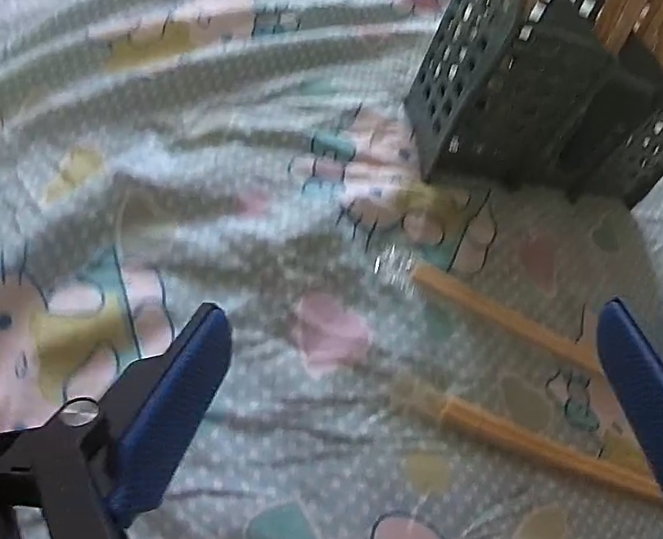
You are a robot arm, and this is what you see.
<question>Estimate the distance between the camera and the spot at (655, 196).</question>
<answer>12.9 inches from the camera.</answer>
<question>distance from camera to the spot at (347, 70)?</question>
<answer>Close to 11.6 inches.</answer>
<question>The spot at (523, 96) is how far from the camera?</question>
<answer>That's 8.7 inches.</answer>
